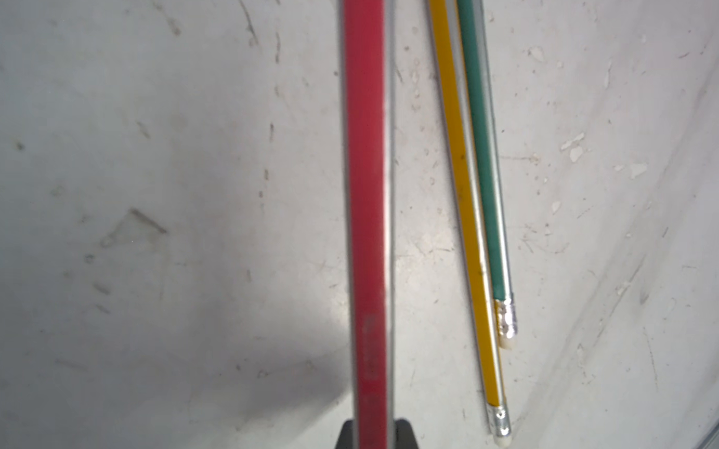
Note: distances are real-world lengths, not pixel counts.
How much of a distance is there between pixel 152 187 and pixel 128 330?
3.3cm

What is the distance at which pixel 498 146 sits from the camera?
0.364 ft

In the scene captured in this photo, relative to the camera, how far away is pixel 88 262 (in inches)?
3.21

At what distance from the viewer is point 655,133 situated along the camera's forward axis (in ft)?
0.44

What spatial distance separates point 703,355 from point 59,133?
0.922ft

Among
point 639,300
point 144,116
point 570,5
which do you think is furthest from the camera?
point 639,300

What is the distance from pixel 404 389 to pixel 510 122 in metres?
0.09

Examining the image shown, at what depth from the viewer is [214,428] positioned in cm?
9.7

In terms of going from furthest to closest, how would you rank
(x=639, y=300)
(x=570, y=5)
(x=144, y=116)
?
(x=639, y=300) > (x=570, y=5) > (x=144, y=116)

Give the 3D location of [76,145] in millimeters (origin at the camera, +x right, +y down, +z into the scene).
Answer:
(-58, -15, 77)

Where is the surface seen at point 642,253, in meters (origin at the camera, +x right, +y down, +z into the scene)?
(0.123, 0.012, 0.144)

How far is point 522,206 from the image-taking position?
0.12 meters

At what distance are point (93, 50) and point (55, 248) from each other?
0.130ft

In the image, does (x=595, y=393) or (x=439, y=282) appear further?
(x=595, y=393)

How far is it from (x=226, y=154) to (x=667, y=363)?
0.22 m

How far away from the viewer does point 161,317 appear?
3.47 inches

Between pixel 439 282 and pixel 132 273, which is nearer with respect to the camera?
pixel 132 273

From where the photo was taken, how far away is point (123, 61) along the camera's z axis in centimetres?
7.8

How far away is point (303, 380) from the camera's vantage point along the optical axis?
10.3 cm

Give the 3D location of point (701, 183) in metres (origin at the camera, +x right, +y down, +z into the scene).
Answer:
(0.154, -0.017, 0.149)

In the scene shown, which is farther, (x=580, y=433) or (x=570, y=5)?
(x=580, y=433)

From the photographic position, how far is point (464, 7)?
9.5 centimetres

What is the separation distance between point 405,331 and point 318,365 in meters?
0.03
